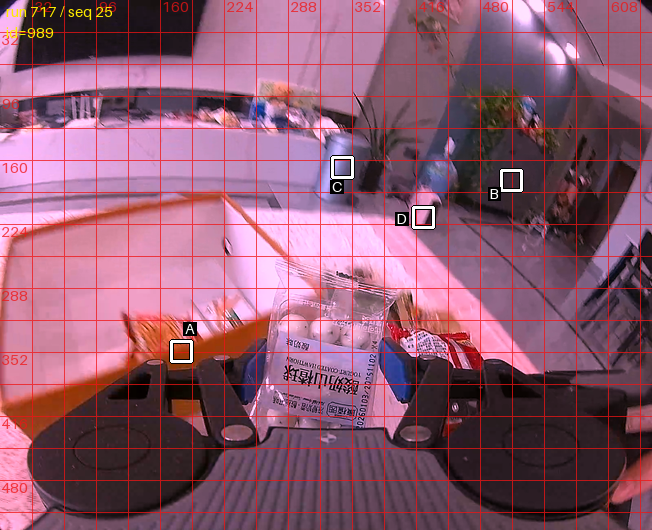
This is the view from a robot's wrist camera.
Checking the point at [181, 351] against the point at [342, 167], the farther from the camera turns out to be the point at [342, 167].
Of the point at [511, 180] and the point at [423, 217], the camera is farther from the point at [511, 180].
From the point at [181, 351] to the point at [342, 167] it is 162 centimetres.
